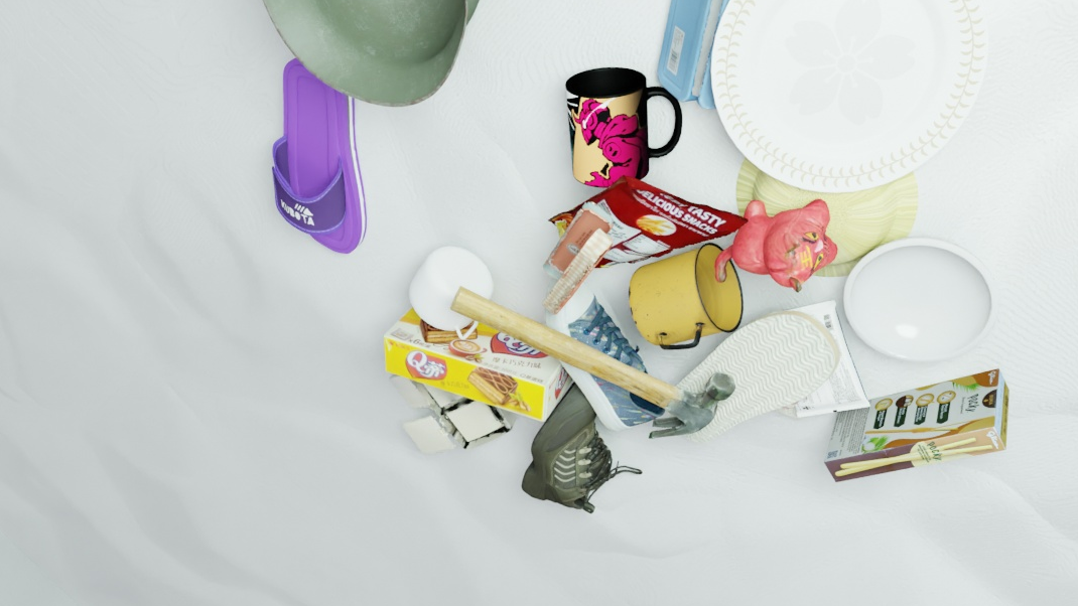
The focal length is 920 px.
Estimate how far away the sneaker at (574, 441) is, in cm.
125.1
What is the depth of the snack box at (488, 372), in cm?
120.3
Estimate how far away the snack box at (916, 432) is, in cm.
101.8
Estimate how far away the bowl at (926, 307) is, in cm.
95.4
